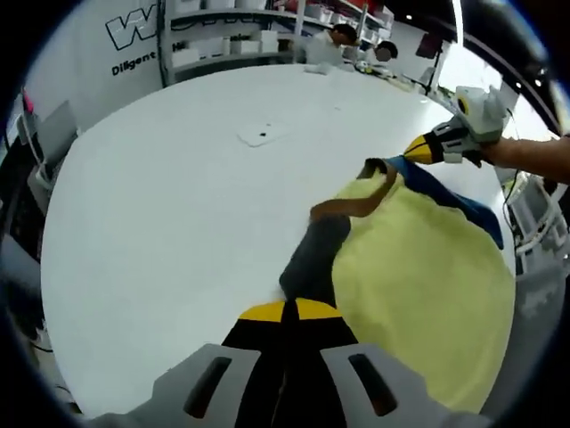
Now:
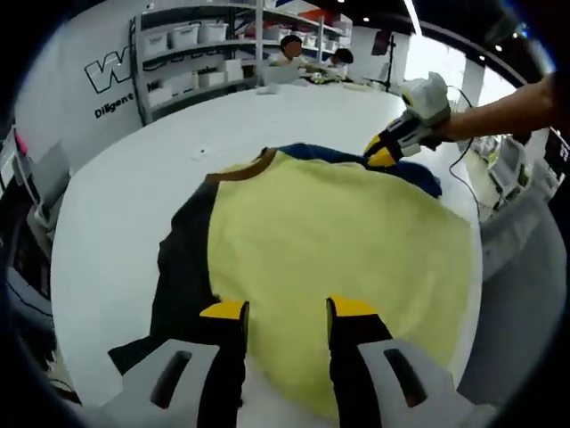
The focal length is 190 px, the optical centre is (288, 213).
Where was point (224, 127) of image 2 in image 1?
[282, 105]
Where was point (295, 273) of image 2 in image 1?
[412, 349]
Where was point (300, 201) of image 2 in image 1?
[413, 252]
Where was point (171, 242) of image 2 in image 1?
hidden
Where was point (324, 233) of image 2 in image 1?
[434, 298]
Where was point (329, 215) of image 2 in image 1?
[436, 274]
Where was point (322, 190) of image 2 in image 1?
[427, 237]
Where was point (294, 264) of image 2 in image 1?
[412, 339]
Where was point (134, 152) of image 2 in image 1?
[154, 118]
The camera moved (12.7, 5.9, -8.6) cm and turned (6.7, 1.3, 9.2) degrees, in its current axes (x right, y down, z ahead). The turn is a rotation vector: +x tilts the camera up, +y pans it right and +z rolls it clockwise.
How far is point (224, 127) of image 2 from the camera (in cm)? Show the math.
Match in image 1: (282, 105)
Lens distortion: too large to triangulate
Estimated depth ≈ 48.7 cm
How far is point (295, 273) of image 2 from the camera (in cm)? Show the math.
Match in image 1: (412, 349)
Lens distortion: too large to triangulate
Estimated depth ≈ 18.7 cm
